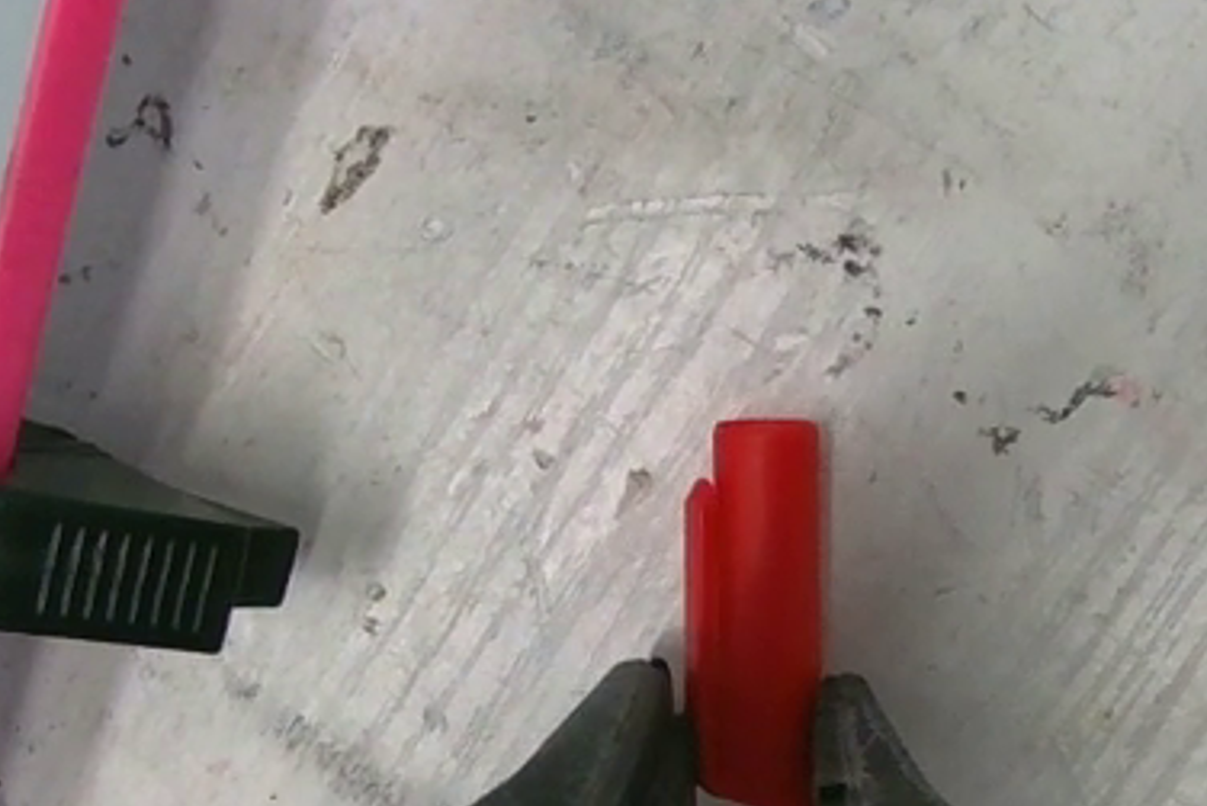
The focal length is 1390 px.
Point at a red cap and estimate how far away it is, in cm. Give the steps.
Location: (759, 505)
Opposite edges: (755, 422), (755, 804)
Span in pixels = 804 − 422 = 382 px
Real span ≈ 3.8 cm
Depth = focal length × real span ÷ span in pixels = 1390 × 3.8 ÷ 382 = 13.8 cm
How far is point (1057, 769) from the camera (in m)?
0.151
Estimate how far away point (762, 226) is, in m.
0.145
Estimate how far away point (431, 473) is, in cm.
15.2
